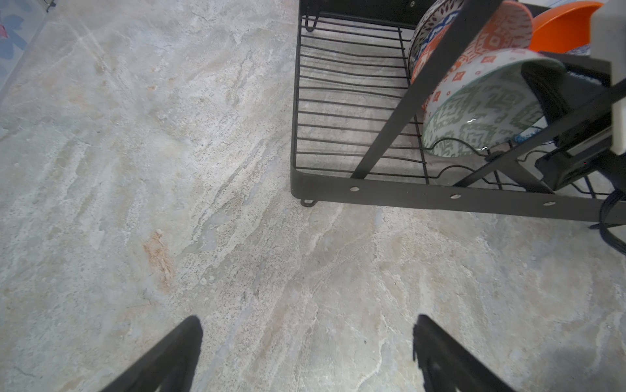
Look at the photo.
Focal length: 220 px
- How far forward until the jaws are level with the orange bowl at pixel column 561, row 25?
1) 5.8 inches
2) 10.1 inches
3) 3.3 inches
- 2) 10.1 inches
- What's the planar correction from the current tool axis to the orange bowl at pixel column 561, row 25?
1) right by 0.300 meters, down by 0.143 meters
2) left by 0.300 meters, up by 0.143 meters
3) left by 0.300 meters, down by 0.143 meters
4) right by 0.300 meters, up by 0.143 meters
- 4) right by 0.300 meters, up by 0.143 meters
